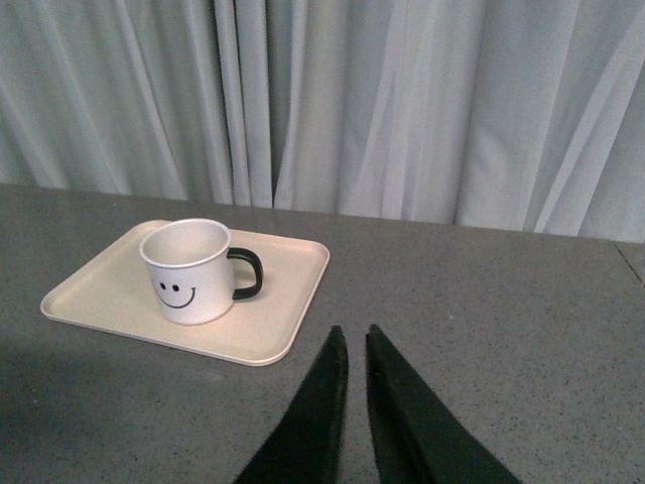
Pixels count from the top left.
> How broad is the mug?
A: 21 cm
B: 10 cm
B
> I'd like to know the distance between the handle @ 236,252 and the mug @ 186,254.
A: 15 cm
B: 30 cm
C: 7 cm
D: 4 cm
C
